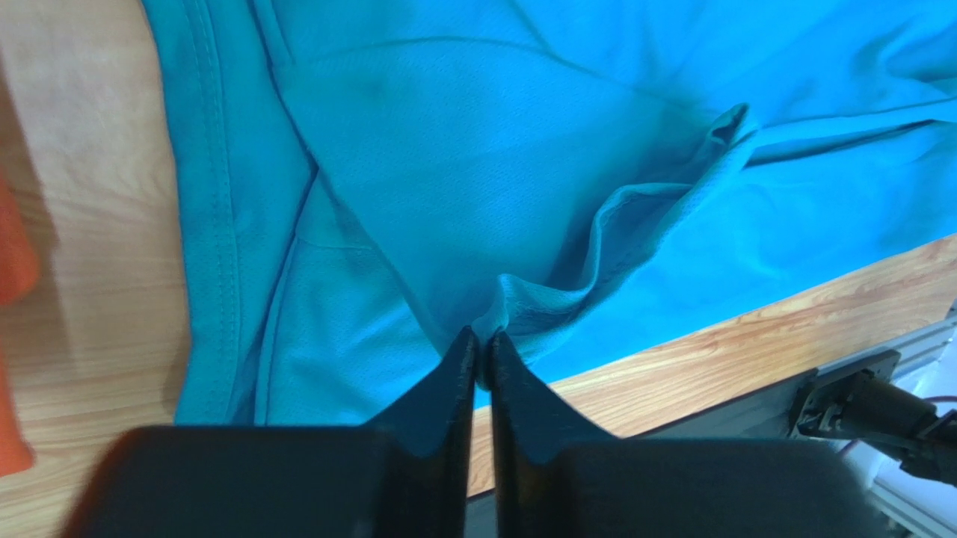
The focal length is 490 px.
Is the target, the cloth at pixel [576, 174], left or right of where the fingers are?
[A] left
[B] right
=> [B]
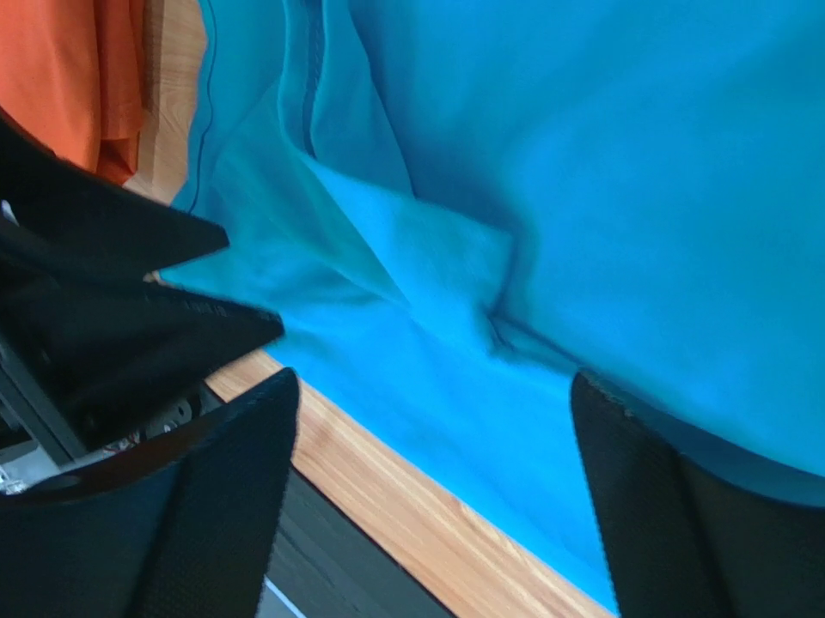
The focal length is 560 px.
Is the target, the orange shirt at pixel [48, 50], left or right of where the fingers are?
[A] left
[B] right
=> [A]
